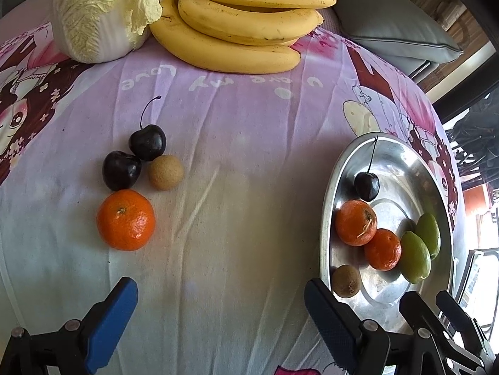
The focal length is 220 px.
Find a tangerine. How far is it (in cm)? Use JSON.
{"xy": [125, 219], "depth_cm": 12.3}
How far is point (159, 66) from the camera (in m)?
0.173
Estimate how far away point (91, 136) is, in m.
0.155
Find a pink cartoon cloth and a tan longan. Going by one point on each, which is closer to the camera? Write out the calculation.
Pink cartoon cloth: at (220, 117), depth ≈ 17.1 cm
Tan longan: at (165, 172), depth ≈ 14.3 cm
Comparison: 14.3 < 17.1
Closer to the camera: tan longan
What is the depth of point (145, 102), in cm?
16.5
